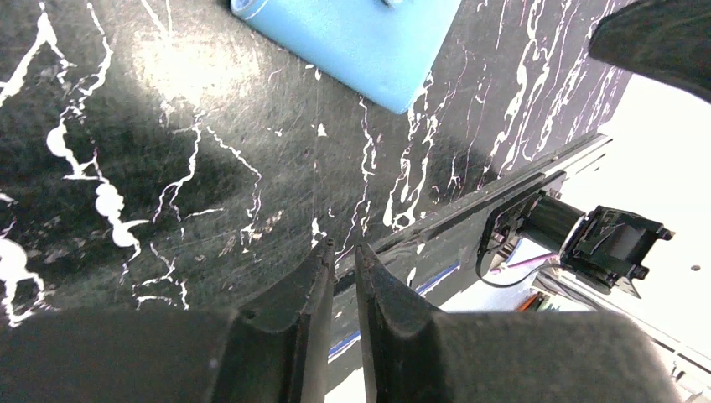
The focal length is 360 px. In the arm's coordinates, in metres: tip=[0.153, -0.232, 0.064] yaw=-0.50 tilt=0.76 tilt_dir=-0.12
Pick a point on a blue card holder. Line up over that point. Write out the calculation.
Blue card holder: pixel (371, 41)
Spot straight below the gripper: (273, 194)
Offset right in the picture ~ 0.050 m
Offset up in the picture ~ 0.067 m
Picture right, in the arm's axes = (cos(yaw), sin(yaw)) = (cos(-0.50), sin(-0.50)) = (0.878, -0.479)
Picture up, in the arm's axes = (-sin(yaw), cos(yaw)) = (0.479, 0.878)
Move = offset right * picture right + offset up * picture up = 0.050 * (0.878, -0.479) + 0.067 * (0.479, 0.878) = (0.076, 0.035) m
Target = tip + move = (0.153, -0.232) + (0.076, 0.035) = (0.229, -0.197) m
Distance to move = sqrt(0.076**2 + 0.035**2) = 0.084 m
Lined up before the move (within 0.02 m)? 0.084 >= 0.02, so no
